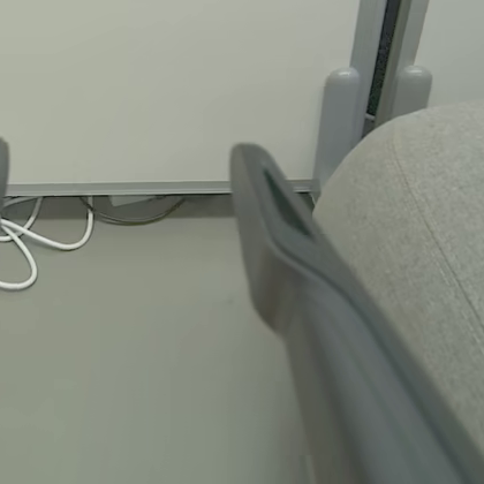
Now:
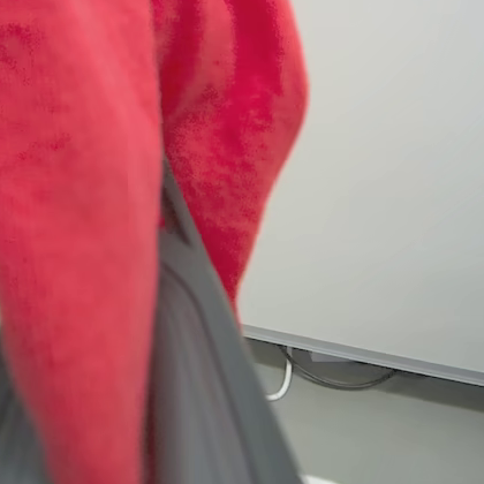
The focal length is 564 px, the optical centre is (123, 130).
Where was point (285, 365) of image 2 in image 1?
[87, 215]
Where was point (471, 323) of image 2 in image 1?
[238, 138]
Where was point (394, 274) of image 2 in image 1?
[165, 106]
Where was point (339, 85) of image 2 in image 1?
out of view
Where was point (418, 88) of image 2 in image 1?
out of view
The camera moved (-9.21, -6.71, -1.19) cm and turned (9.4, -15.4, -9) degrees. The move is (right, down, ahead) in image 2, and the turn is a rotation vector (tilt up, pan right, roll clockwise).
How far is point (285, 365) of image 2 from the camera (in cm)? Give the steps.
Match in image 1: (87, 215)
Lens distortion: small
With the camera's turn undone = (87, 215) rotated by (-9.4, 15.4, 9) degrees = (220, 320)
Disparity in x = 220 - 285 = -65 px
Pixels from centre = 220 - 123 = 97 px
Depth = (focal length * move right - pixels from centre * move ahead) / disparity = (564 * (-9.21) - 97 * (-1.19)) / (-65) = (-5194.44 - (-115.43)) / (-65) = -5079.01 / (-65) = 78.1 cm
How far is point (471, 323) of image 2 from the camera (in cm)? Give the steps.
Match in image 1: (238, 138)
Lens distortion: too large to triangulate
Estimated depth ~ 64.8 cm
